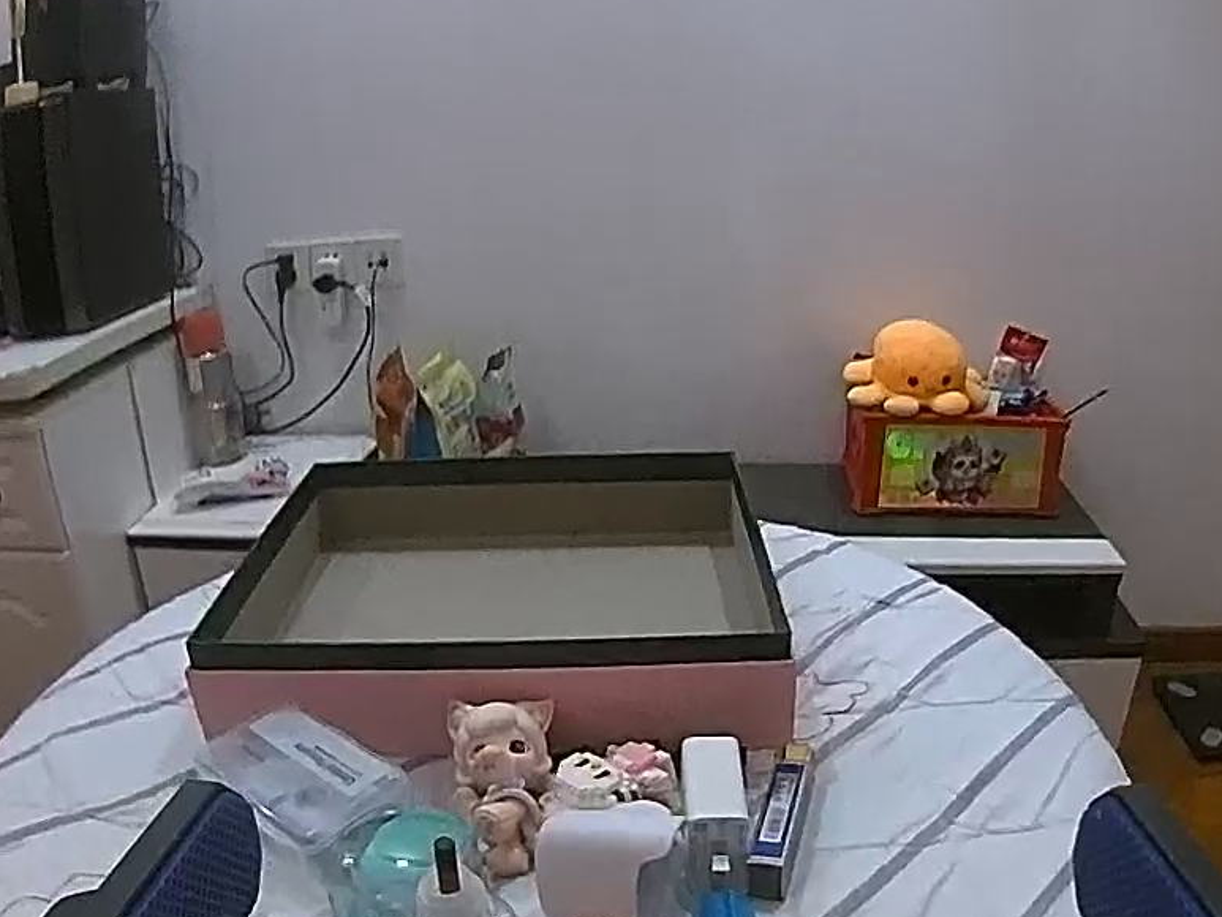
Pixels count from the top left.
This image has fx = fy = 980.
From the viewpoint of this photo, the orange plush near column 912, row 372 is 1.4 metres away.
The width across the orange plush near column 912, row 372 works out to 0.2 metres.
